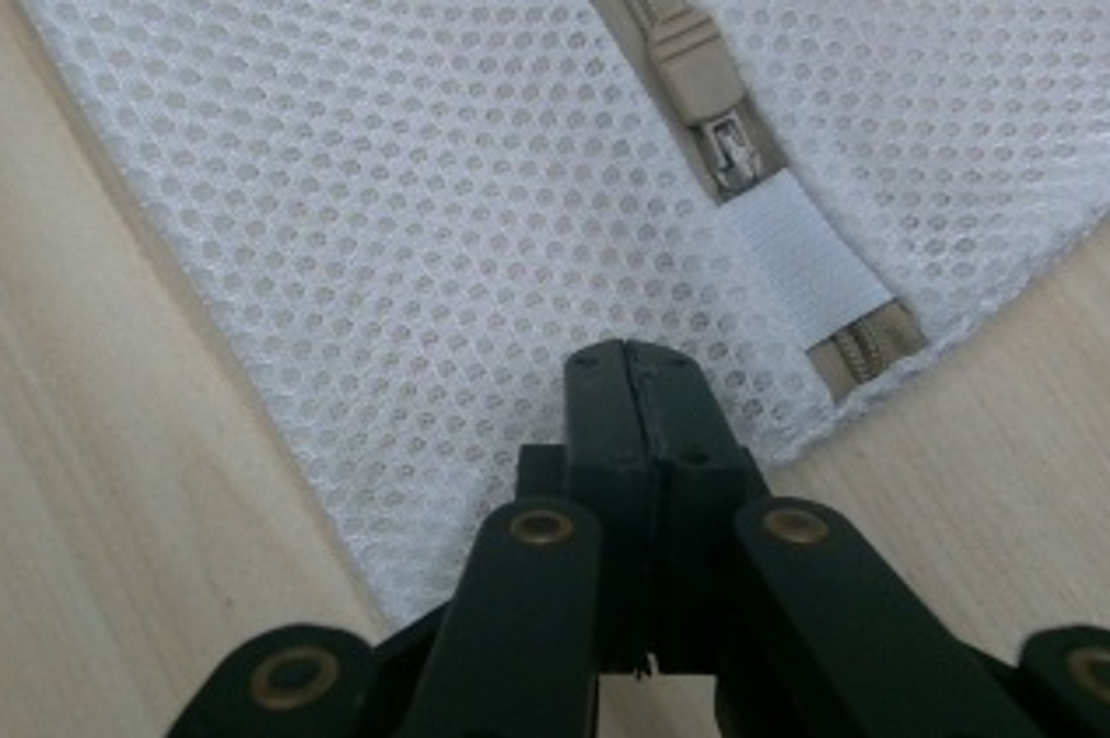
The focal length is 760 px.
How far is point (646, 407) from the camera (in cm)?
7.8
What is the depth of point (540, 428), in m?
0.103
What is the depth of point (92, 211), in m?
0.120
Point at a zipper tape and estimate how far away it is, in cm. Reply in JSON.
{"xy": [824, 288], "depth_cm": 11.3}
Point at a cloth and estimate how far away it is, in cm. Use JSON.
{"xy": [372, 113], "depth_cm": 11.9}
